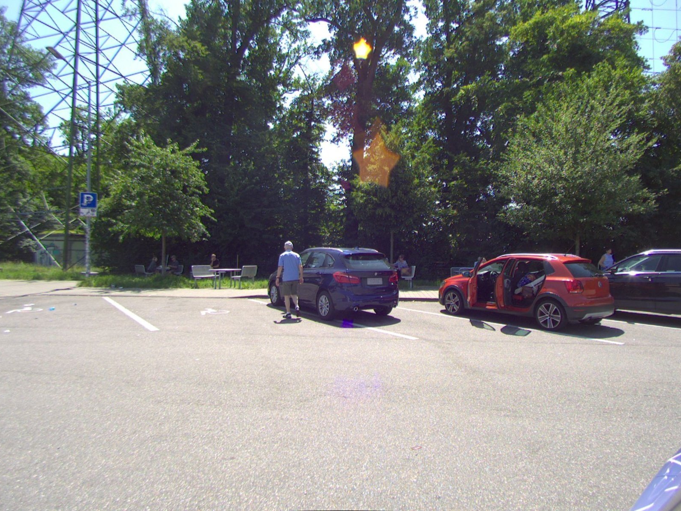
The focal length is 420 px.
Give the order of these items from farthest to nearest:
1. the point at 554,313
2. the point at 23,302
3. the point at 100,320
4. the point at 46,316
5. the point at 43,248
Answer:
the point at 43,248 > the point at 23,302 > the point at 46,316 > the point at 100,320 > the point at 554,313

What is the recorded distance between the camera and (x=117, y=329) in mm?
7806

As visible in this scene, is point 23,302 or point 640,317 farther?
point 23,302

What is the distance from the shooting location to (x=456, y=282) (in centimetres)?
1027

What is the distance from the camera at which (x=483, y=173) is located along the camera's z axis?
2527cm

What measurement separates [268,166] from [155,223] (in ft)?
39.5

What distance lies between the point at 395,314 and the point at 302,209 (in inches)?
726

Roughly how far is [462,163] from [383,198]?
9.35 m

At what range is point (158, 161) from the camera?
58.3ft

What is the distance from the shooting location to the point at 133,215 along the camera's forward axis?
1717cm

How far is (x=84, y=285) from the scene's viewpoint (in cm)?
1666

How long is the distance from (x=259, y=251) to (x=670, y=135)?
77.9 ft

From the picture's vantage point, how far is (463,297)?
33.4 ft

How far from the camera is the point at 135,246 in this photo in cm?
2977

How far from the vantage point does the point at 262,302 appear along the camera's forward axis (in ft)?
39.8

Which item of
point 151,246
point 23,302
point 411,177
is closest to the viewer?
point 23,302

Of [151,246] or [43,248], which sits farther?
[43,248]

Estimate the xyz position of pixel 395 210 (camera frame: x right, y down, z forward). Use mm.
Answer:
(2338, -1848, 17835)

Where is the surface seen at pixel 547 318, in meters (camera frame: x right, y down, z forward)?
(4.09, 1.19, 8.31)

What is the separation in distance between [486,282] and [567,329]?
2.09 m

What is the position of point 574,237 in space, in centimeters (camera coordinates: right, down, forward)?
(1207, -89, 2167)

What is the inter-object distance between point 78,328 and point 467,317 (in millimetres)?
8074
